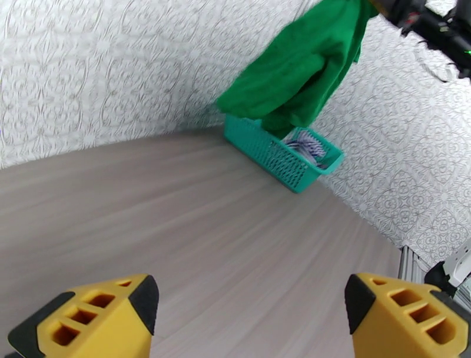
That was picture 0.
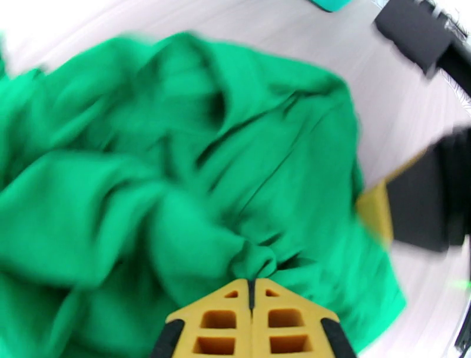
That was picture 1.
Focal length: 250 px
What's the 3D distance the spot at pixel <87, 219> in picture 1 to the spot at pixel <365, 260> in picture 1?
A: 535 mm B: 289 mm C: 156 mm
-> C
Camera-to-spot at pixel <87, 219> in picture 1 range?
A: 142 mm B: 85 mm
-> B
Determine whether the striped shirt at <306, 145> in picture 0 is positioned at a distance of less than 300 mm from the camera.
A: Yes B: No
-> B
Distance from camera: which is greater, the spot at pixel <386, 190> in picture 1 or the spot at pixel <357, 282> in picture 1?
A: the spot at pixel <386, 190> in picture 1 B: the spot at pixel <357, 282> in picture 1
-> B
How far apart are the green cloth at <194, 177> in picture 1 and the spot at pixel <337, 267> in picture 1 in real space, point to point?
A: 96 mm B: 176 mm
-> A
